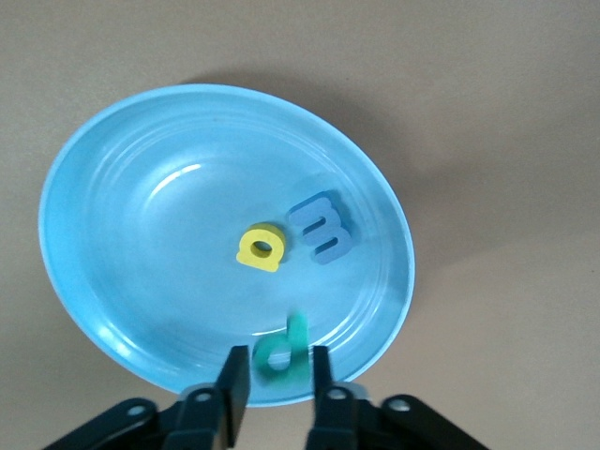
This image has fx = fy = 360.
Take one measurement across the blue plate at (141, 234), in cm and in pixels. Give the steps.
Actual size: about 18.7 cm
Edge pixels: (41, 249), (406, 222)
Apparent size = sqrt((406 - 41)^2 + (249 - 222)^2) = 366 px
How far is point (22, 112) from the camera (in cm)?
18.6
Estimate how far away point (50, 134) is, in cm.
19.0
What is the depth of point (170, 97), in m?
0.156
